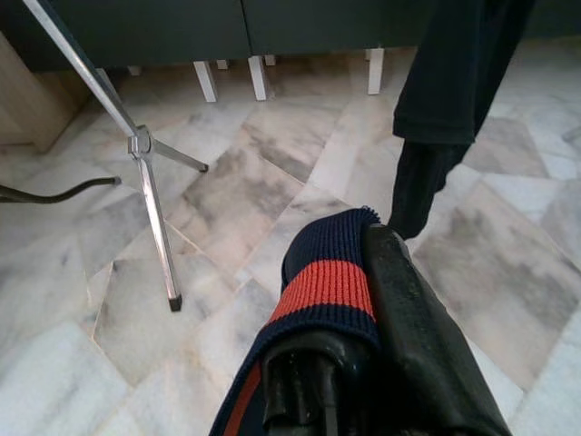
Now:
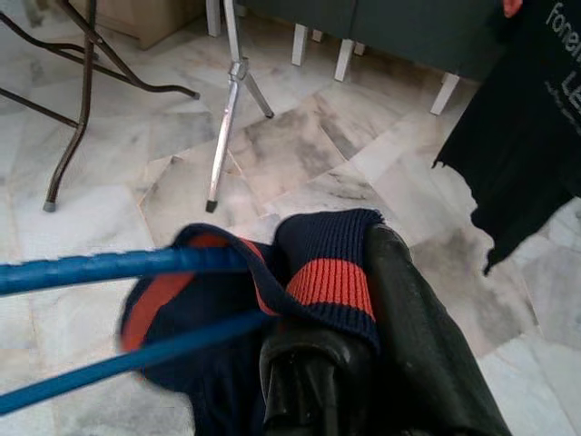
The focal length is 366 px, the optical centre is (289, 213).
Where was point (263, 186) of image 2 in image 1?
[226, 253]
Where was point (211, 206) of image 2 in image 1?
[175, 304]
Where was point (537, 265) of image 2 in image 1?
[554, 213]
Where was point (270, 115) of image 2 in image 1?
[205, 168]
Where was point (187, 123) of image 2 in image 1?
[118, 216]
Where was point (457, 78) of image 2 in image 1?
[381, 50]
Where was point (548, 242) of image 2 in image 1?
[552, 182]
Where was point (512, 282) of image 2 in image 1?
[539, 245]
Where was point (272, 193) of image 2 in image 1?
[239, 256]
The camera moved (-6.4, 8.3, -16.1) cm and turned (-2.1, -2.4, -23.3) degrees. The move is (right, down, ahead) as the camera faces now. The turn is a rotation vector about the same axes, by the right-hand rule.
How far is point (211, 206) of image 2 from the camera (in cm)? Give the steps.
In image 1: (175, 304)
Lens distortion: small
Without the rotation = (175, 304) rotated by (2.1, 2.4, 23.3) degrees = (168, 241)
Parallax in x = 168 − 211 = -43 px
Pixels from centre = 168 − 289 = -121 px
Depth = (focal length × move right − pixels from centre × move ahead) ÷ parallax = (366 × (-6.4) − (-121) × (-16.1)) ÷ (-43) = (-2342.4 − 1948.1) ÷ (-43) = -4290.5 ÷ (-43) = 99.8 cm
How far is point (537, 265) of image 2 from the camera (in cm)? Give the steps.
In image 1: (554, 213)
Lens distortion: small
Without the rotation = (554, 213) rotated by (2.1, 2.4, 23.3) degrees = (557, 311)
Parallax in y = 311 − 265 = 46 px
Pixels from centre = 311 − 213 = 98 px
Depth = (focal length × move down − pixels from centre × move ahead) ÷ parallax = (366 × 8.3 − 98 × (-16.1)) ÷ 46 = (3037.8 − (-1577.8)) ÷ 46 = 4615.6 ÷ 46 = 100.3 cm
